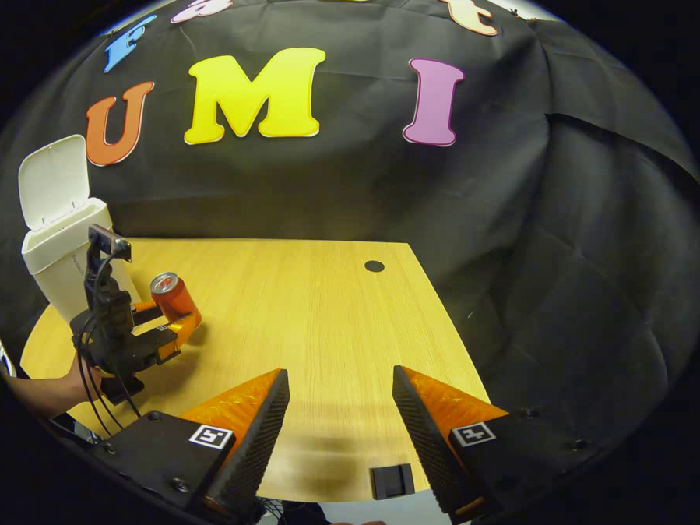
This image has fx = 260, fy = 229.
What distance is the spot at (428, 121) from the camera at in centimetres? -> 50.5 cm.
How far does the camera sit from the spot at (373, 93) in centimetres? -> 46.1 cm from the camera.
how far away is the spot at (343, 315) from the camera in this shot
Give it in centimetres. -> Around 50.1 cm.
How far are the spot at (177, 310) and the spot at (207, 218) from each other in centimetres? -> 42.7 cm or so.
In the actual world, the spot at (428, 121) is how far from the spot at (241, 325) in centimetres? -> Approximately 68.1 cm.
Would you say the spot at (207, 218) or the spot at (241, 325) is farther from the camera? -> The spot at (207, 218) lies farther out.
